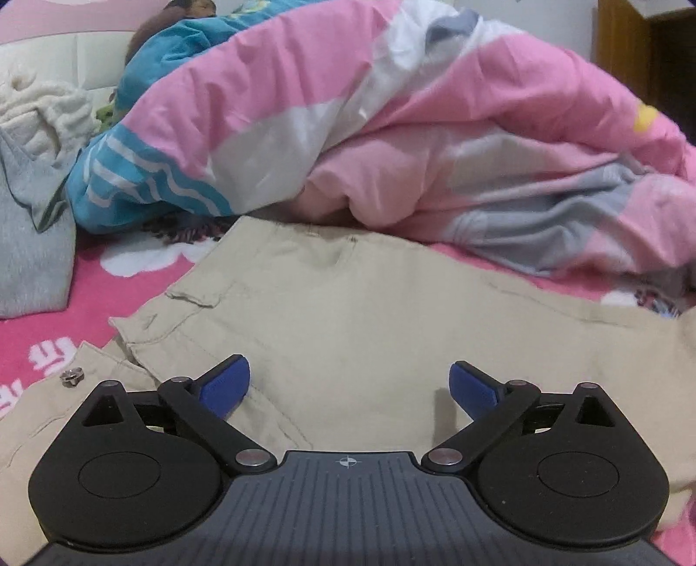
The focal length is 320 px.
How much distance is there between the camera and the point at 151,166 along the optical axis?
0.232m

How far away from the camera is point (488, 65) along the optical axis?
228 mm

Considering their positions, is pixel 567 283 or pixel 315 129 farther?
pixel 567 283

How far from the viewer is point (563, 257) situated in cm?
28.4

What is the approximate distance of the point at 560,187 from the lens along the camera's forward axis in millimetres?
276

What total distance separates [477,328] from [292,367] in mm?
126

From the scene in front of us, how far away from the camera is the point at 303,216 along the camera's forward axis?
0.302 meters

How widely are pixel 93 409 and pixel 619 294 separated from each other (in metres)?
0.441

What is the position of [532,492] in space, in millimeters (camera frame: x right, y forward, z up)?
(36, 47, -41)

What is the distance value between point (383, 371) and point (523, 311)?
5.25 inches

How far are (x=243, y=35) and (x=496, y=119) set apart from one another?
25.6 centimetres

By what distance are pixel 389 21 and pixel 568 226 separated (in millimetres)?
268

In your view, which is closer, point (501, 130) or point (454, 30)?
point (454, 30)

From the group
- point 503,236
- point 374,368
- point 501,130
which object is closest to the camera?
point 374,368

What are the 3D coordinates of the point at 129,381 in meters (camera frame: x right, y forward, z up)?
(-0.118, 0.139, -0.052)

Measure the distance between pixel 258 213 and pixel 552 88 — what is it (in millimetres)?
328

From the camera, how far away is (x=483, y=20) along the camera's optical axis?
0.761ft

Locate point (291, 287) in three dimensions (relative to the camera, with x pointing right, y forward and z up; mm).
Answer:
(-42, 229, -1)

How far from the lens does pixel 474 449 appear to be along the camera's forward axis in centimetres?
6.4

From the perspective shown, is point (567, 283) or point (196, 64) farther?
point (567, 283)

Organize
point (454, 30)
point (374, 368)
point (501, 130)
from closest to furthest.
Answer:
point (374, 368) → point (454, 30) → point (501, 130)

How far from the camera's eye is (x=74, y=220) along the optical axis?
232 millimetres

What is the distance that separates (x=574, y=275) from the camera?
0.295m
